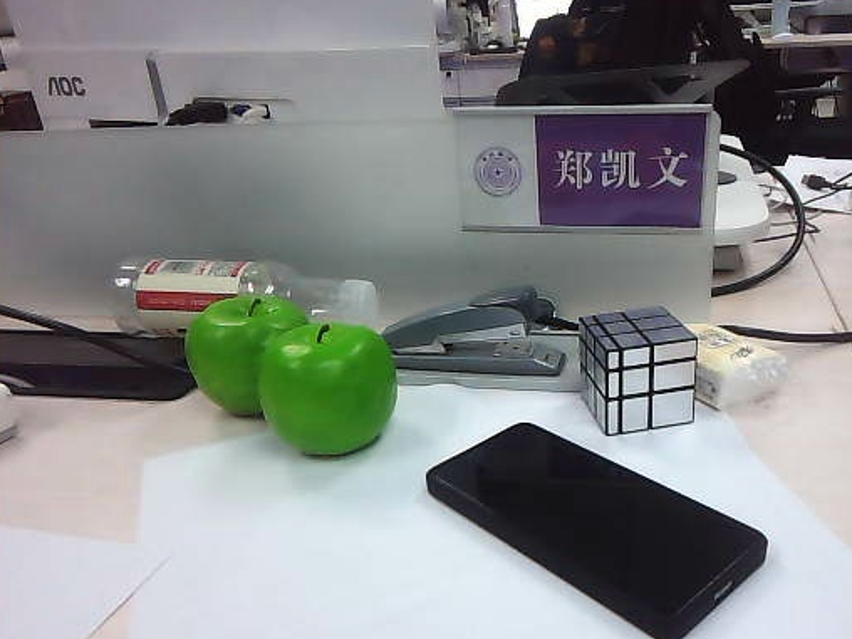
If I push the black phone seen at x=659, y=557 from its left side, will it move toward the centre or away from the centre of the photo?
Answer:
Away from the centre.
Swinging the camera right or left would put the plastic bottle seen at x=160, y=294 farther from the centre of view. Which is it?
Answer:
Right.
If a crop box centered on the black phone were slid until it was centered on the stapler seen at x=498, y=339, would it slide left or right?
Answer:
Left.
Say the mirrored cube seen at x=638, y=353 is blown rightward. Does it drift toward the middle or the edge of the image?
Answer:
The edge.
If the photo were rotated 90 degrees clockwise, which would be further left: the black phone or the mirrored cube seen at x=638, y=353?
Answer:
The black phone.
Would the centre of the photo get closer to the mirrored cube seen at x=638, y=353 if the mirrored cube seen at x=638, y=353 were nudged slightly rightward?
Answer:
No.
